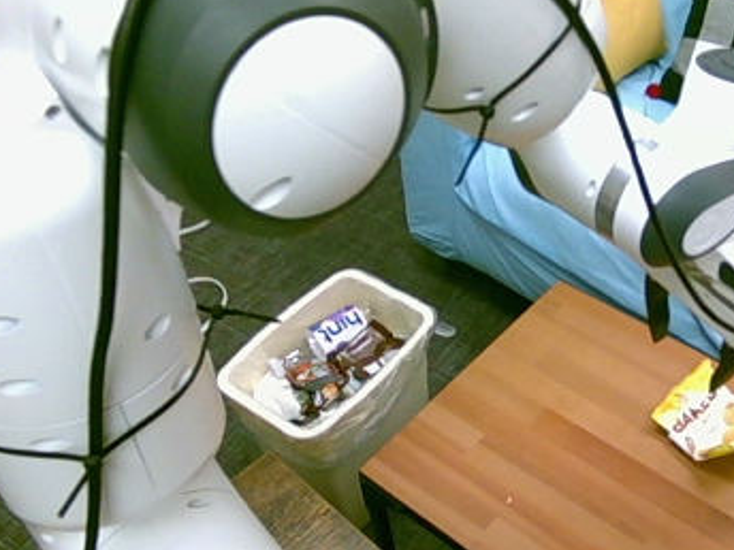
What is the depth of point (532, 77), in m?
0.412
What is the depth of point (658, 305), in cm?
87.1
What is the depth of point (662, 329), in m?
0.892
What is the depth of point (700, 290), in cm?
77.8
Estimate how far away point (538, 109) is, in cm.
43.3
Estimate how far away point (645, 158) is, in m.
0.608
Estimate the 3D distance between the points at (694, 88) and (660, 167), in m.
0.071
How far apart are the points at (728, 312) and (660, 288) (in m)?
0.110
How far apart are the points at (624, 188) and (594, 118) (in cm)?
7.0
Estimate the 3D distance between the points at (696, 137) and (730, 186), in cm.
4.3
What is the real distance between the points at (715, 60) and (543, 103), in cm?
25.4
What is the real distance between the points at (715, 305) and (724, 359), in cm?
6.7
